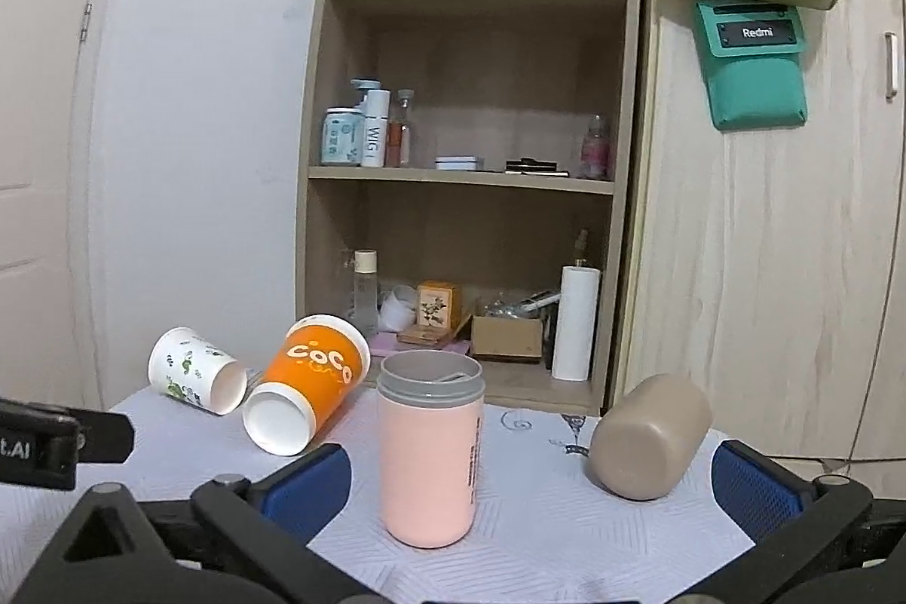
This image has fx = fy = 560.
Suppose both were swapped for identical balls at the same spots. Which ball would appear larger, the orange cup or the pink tumbler?
The pink tumbler.
If someone denied that the pink tumbler is nearer the camera than the orange cup, would they be wrong or right?
Wrong.
